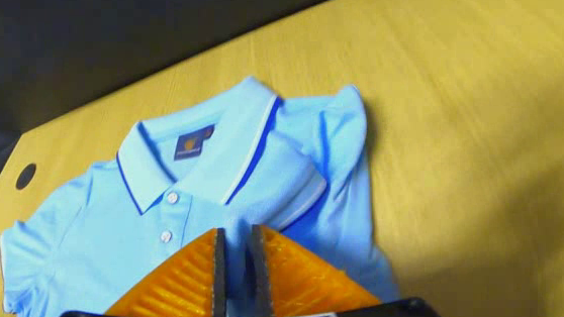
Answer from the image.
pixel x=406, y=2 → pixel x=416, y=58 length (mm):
92
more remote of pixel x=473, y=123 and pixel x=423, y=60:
pixel x=423, y=60
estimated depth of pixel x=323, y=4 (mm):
320
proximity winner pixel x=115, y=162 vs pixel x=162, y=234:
pixel x=162, y=234
